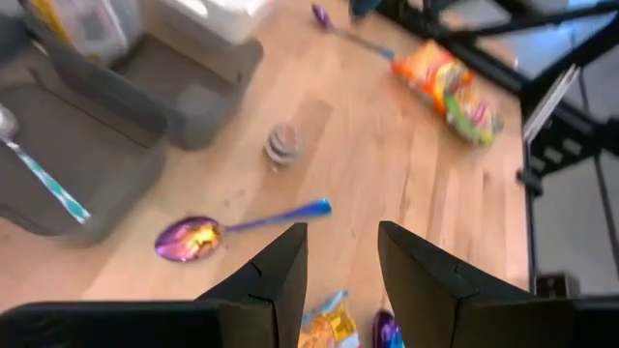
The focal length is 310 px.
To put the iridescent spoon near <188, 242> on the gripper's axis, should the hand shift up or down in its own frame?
down
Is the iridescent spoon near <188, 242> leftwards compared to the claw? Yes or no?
Yes
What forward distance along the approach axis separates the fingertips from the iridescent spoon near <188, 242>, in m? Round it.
0.18
